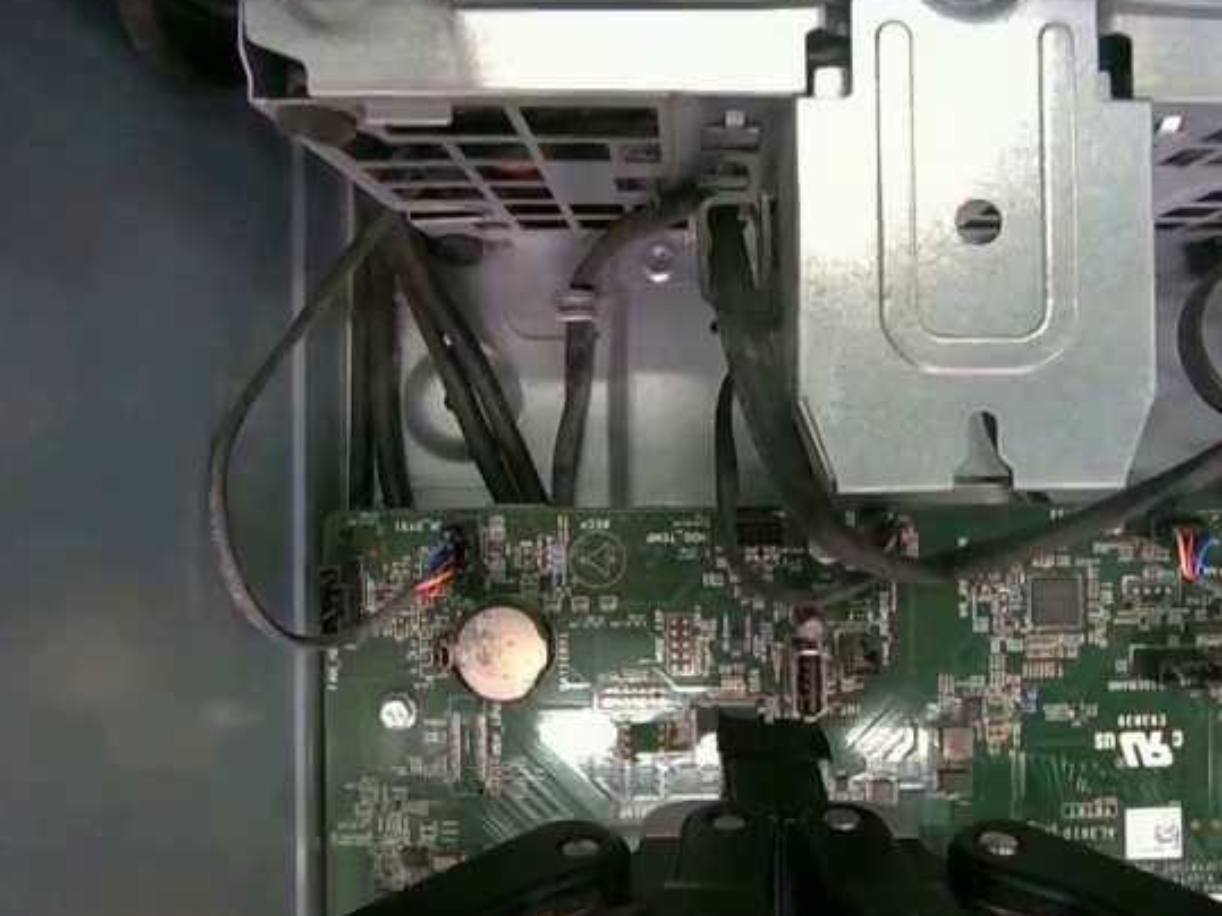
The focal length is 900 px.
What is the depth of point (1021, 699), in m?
0.202
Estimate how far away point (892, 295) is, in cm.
11.9
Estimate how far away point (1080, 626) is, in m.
0.203
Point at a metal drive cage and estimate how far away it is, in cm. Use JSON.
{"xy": [969, 196], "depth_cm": 11.9}
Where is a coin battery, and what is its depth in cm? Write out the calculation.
Location: (497, 649)
Endpoints: (467, 618), (534, 685)
Apparent span = √((534 − 467)² + (685 − 618)²) = 95 px
Physical span ≈ 2.0 cm
Distance from the camera = focal length × physical span ÷ apparent span = 900 × 2.0 ÷ 95 = 18.9 cm
